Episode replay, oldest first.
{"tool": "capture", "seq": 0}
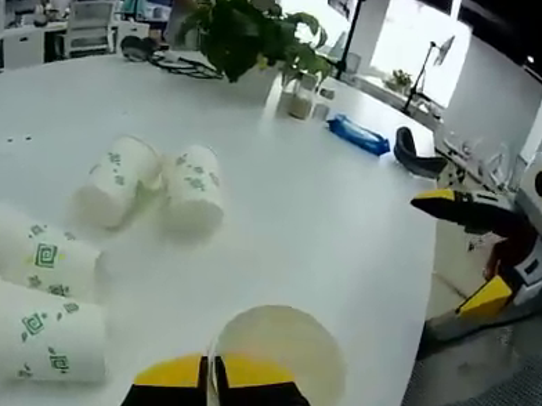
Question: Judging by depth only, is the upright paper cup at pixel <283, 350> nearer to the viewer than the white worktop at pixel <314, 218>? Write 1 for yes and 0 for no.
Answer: 1

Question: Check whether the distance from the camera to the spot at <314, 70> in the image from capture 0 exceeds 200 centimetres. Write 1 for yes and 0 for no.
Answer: 0

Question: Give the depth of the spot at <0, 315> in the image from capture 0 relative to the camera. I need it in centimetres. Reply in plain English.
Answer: It's roughly 10.1 centimetres from the lens.

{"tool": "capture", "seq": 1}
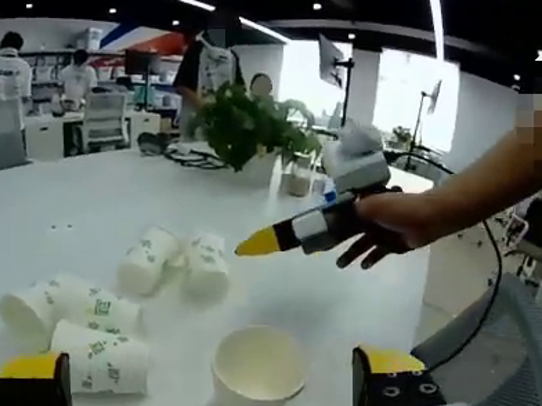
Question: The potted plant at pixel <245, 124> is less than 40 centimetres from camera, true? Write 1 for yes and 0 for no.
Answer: 0

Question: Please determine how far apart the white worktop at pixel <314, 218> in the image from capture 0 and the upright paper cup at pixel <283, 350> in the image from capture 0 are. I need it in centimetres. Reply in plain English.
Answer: Around 26.4 centimetres, point to point.

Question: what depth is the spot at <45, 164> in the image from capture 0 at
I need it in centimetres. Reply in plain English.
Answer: Maybe 30.4 centimetres.

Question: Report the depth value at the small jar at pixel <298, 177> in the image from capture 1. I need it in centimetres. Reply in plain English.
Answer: The depth is 87.7 centimetres.

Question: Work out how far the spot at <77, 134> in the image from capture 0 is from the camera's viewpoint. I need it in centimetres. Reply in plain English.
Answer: The camera is 38.7 centimetres from the spot at <77, 134> in the image from capture 0.

